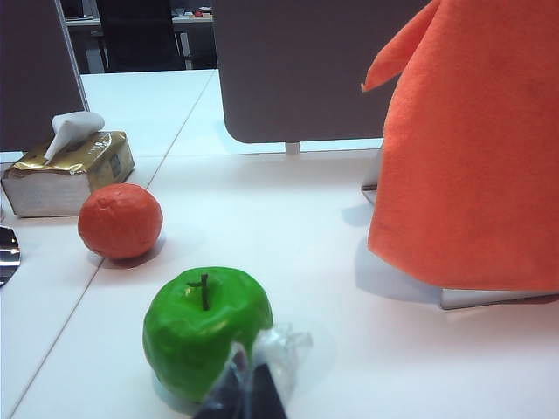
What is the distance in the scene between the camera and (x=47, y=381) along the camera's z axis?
0.900ft

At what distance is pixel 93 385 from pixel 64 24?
0.475m

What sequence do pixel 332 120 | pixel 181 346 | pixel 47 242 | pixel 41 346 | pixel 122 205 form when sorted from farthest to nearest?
pixel 332 120 → pixel 47 242 → pixel 122 205 → pixel 41 346 → pixel 181 346

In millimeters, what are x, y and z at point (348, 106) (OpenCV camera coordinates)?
(91, -153, 584)

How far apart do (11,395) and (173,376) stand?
131 millimetres

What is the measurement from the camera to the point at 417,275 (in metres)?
0.307

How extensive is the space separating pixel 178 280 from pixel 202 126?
54.7cm

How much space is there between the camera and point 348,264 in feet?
1.231

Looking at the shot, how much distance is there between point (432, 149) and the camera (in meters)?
0.282

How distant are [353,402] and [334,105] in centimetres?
43.1

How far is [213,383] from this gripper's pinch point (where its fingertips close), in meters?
0.149

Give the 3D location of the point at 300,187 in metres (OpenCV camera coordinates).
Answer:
(0.018, -0.031, 0.520)

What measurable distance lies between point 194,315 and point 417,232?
0.557 feet

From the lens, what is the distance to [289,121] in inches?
23.30

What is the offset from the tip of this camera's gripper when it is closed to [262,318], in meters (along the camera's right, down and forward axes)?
(-0.006, 0.028, 0.147)

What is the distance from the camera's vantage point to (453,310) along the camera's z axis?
1.049 ft

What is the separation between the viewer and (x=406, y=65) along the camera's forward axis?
30.5 centimetres

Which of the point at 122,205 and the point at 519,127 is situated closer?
the point at 519,127

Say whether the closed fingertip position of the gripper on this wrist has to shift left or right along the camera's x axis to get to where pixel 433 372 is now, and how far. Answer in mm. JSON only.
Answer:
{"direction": "right", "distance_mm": 109}

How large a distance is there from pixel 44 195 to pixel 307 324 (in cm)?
34.6

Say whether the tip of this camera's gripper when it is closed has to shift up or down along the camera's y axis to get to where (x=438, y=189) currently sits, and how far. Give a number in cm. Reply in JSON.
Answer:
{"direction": "up", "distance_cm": 5.3}

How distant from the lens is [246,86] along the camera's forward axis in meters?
0.563

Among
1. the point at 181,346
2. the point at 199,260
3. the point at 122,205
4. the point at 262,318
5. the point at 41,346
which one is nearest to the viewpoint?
the point at 181,346

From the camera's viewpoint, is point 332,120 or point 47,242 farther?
point 332,120

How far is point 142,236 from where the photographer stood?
370 mm

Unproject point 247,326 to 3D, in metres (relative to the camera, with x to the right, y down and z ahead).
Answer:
(-0.023, 0.068, 0.231)
